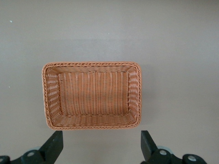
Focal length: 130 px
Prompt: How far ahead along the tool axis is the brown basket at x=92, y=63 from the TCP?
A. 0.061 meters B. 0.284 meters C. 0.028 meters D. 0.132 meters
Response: B. 0.284 meters

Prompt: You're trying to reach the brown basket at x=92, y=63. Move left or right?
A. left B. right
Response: A. left

